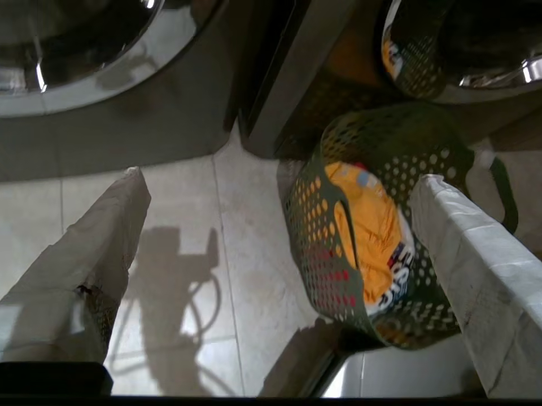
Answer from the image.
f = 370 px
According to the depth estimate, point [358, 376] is 21.6 inches from the camera.
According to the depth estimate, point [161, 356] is 27.4 inches from the camera.
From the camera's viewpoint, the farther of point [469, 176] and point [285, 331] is point [285, 331].
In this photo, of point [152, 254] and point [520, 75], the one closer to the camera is point [520, 75].
